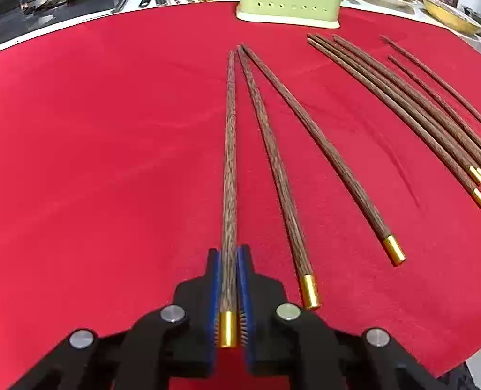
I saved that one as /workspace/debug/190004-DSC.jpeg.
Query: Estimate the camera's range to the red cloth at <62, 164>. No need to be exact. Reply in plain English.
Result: Maybe 167 millimeters.
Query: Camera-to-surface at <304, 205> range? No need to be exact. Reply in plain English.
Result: Around 154 millimeters.
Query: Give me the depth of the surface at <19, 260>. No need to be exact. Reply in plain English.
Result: 124 millimeters or so.
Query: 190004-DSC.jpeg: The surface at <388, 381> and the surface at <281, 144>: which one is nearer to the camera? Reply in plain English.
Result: The surface at <388, 381>.
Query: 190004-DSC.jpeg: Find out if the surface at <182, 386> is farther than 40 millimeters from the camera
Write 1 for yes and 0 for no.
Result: 1
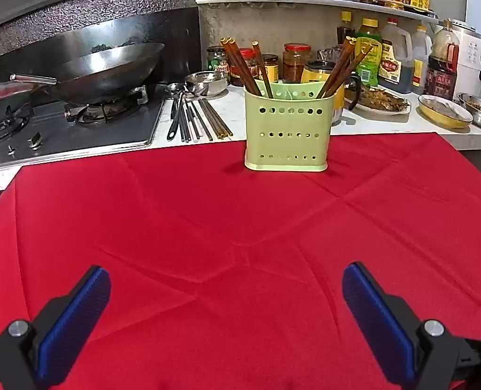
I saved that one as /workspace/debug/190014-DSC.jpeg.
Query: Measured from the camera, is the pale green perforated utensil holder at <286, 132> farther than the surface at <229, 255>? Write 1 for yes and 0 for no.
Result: 1
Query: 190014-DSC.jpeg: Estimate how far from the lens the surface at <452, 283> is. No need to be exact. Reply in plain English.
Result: Depth: 280 millimeters.
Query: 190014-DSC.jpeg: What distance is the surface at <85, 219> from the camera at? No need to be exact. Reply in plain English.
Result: That's 388 millimeters.
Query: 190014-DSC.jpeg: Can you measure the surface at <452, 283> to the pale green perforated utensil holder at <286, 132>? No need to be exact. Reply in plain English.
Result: 324 millimeters
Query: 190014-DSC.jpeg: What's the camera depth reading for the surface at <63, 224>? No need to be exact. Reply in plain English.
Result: It's 376 millimeters away.
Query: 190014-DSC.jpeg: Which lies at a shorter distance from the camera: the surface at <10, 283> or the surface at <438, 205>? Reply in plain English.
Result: The surface at <10, 283> is closer to the camera.
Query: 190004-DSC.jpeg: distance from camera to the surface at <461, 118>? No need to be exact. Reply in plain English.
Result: Looks like 213 millimeters.
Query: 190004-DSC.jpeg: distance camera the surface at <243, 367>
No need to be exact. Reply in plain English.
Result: Maybe 104 millimeters.
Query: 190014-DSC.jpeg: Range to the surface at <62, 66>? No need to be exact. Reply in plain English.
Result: Maybe 676 millimeters.
